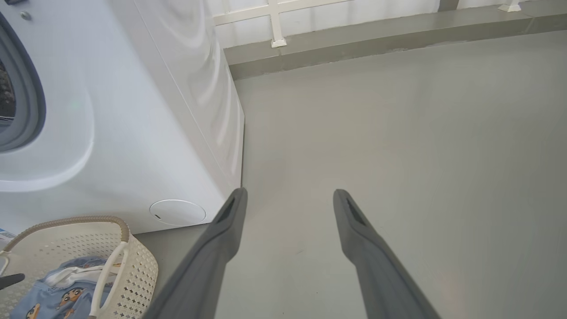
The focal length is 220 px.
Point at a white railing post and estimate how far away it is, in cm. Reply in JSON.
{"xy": [275, 27], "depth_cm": 87.9}
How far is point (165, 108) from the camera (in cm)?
26.0
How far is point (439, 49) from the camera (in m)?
0.838
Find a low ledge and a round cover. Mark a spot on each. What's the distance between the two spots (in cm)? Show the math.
Low ledge: pixel (398, 33), depth: about 84.3 cm
Round cover: pixel (176, 212), depth: about 42.3 cm
Gap in the image plane: about 88.0 cm
Depth gap = 84.3 - 42.3 = 42.0 cm
Straight-line distance = sqrt(gap in the image plane^2 + depth gap^2) = sqrt(88.0^2 + 42.0^2) = 97.5 cm
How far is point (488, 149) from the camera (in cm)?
49.7
